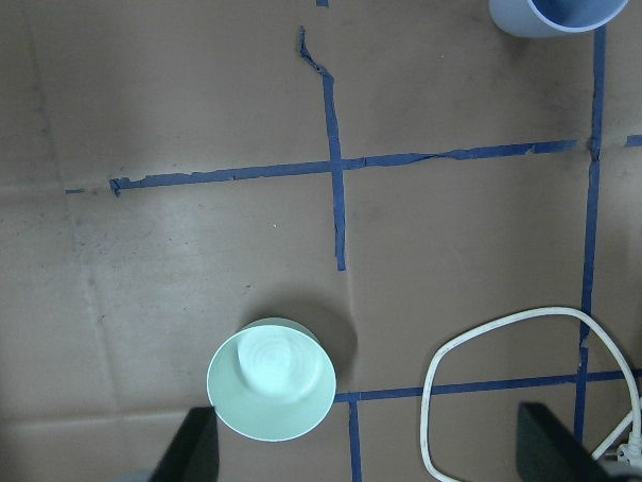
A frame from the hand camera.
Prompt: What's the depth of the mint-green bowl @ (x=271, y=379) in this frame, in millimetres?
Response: 499 millimetres

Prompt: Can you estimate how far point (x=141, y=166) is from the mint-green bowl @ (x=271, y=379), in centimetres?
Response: 24.2 centimetres

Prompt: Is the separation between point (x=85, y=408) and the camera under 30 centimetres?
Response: no

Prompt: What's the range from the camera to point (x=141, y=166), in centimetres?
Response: 44.8 centimetres

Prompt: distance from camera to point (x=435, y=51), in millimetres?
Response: 420 millimetres

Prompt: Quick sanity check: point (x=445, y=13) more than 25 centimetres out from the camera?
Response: yes

